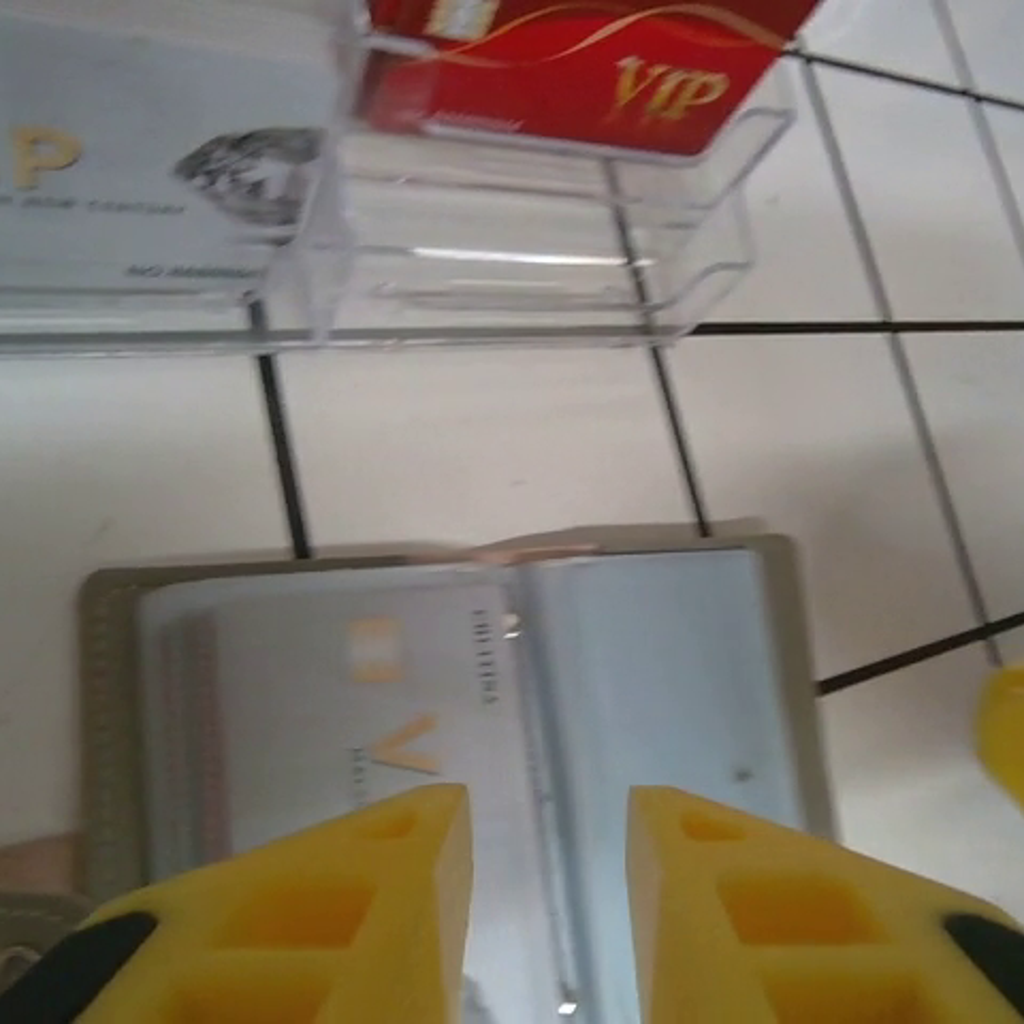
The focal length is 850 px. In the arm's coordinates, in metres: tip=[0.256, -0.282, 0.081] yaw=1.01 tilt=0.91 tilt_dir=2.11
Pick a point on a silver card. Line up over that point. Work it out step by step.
Silver card: pixel (361, 715)
Where the gripper would land: (349, 811)
Gap right in the picture ≈ -0.002 m
Gap up in the picture ≈ 0.016 m
Picture right, in the arm's axes = (cos(yaw), sin(yaw)) = (cos(1.01), sin(1.01)) = (0.532, 0.847)
Picture up, in the arm's axes = (-sin(yaw), cos(yaw)) = (-0.847, 0.532)
Move = gap right × picture right + gap up × picture up = -0.002 × (0.532, 0.847) + 0.016 × (-0.847, 0.532) = (-0.015, 0.007) m
Goal = tip + move = (0.256, -0.282) + (-0.015, 0.007) = (0.241, -0.275) m
Distance to move = √((-0.015)² + 0.007²) = 0.017 m
Lined up before moving (within 0.02 m)? 0.017 < 0.02, so yes
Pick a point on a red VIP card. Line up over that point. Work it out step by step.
Red VIP card: pixel (574, 60)
Where the gripper would land: (349, 811)
Gap right in the picture ≈ 0.019 m
Gap up in the picture ≈ 0.137 m
Picture right, in the arm's axes = (cos(yaw), sin(yaw)) = (cos(1.01), sin(1.01)) = (0.532, 0.847)
Picture up, in the arm's axes = (-sin(yaw), cos(yaw)) = (-0.847, 0.532)
Move = gap right × picture right + gap up × picture up = 0.019 × (0.532, 0.847) + 0.137 × (-0.847, 0.532) = (-0.106, 0.089) m
Goal = tip + move = (0.256, -0.282) + (-0.106, 0.089) = (0.150, -0.193) m
Distance to move = √((-0.106)² + 0.089²) = 0.138 m
Lined up before moving (within 0.02 m)? 0.138 ≥ 0.02, so no
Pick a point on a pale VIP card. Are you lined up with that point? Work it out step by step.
Pale VIP card: pixel (75, 161)
Where the gripper would land: (349, 811)
Gap right in the picture ≈ -0.059 m
Gap up in the picture ≈ 0.093 m
Picture right, in the arm's axes = (cos(yaw), sin(yaw)) = (cos(1.01), sin(1.01)) = (0.532, 0.847)
Picture up, in the arm's axes = (-sin(yaw), cos(yaw)) = (-0.847, 0.532)
Move = gap right × picture right + gap up × picture up = -0.059 × (0.532, 0.847) + 0.093 × (-0.847, 0.532) = (-0.110, 0.000) m
Goal = tip + move = (0.256, -0.282) + (-0.110, 0.000) = (0.146, -0.282) m
Distance to move = √((-0.110)² + 0.000²) = 0.110 m
Lined up (within 0.02 m)? 0.110 ≥ 0.02, so no
